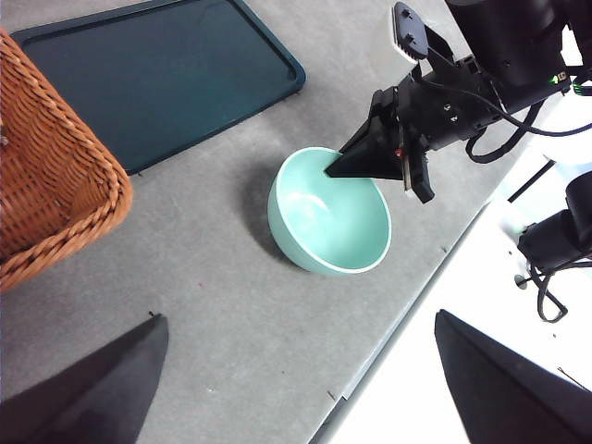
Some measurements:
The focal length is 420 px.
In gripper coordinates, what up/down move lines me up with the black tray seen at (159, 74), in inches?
2.5 inches up.
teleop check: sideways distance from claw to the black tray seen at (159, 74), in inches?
5.6 inches to the left.
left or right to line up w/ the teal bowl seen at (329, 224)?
Right.
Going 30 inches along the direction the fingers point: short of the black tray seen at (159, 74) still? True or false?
False.
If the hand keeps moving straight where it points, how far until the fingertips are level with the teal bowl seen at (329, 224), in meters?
Approximately 0.286 meters.
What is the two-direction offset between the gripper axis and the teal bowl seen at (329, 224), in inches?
1.0 inches to the right, then 3.0 inches down.
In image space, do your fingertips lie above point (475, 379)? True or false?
True.
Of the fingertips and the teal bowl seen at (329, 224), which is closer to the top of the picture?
The teal bowl seen at (329, 224).
